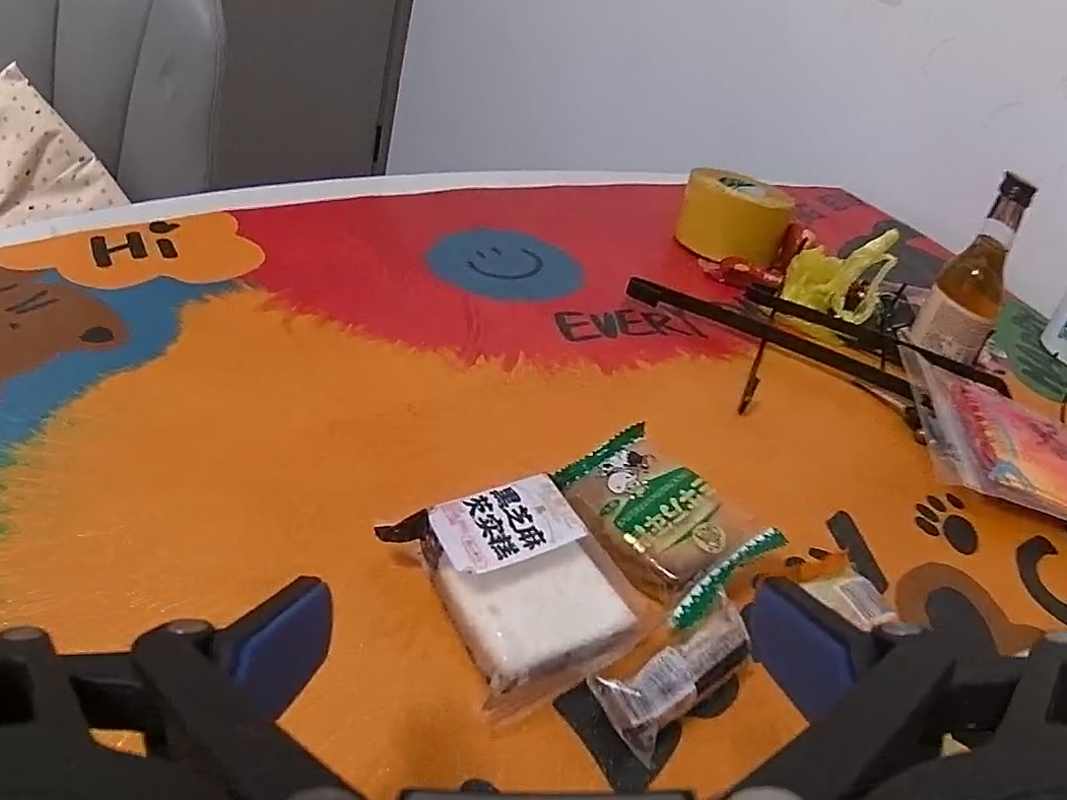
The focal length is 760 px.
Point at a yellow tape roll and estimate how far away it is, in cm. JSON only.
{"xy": [730, 212], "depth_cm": 50.6}
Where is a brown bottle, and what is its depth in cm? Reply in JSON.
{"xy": [955, 322], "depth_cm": 45.4}
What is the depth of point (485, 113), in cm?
155.4
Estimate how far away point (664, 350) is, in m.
0.412
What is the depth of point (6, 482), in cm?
23.7
